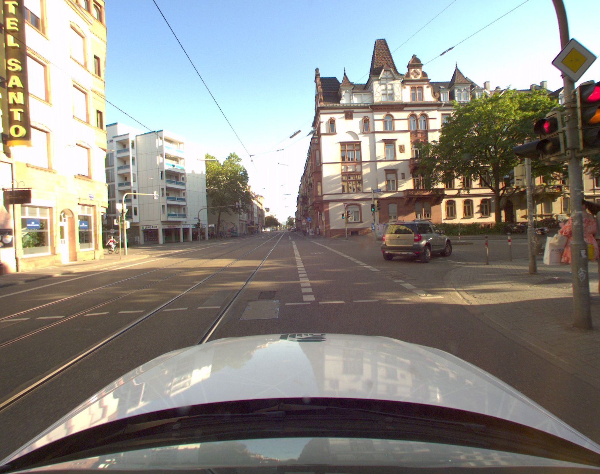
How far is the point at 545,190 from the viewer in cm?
3662

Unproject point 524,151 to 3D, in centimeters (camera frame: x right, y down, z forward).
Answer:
(332, -125, 411)

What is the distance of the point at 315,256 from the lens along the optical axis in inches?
564

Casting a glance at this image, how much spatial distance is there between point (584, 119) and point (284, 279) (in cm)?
683

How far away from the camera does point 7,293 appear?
28.4 feet

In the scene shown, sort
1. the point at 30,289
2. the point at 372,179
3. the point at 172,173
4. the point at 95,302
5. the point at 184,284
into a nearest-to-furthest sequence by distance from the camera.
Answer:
1. the point at 95,302
2. the point at 184,284
3. the point at 30,289
4. the point at 372,179
5. the point at 172,173

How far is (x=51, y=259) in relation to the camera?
48.4 feet

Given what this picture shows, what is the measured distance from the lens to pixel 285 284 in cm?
755

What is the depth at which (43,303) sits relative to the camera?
6979 mm

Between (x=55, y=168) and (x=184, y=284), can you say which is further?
(x=55, y=168)

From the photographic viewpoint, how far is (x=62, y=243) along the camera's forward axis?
16.2 m

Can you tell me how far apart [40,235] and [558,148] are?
21.3 metres

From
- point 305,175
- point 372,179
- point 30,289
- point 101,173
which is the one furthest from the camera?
point 305,175

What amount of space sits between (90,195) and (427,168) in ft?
100

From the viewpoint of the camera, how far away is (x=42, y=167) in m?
14.6

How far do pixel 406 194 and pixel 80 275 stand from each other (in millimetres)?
34153

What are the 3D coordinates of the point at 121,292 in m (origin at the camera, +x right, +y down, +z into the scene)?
(-4.80, 1.46, 7.57)

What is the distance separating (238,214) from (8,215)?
195 feet

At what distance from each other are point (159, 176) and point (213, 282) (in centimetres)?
4347

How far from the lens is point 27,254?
13.9m

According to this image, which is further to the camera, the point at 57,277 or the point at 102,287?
the point at 57,277

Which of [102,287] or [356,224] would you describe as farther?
[356,224]

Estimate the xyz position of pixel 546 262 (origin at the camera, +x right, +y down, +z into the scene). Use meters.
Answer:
(4.32, 0.44, 4.96)
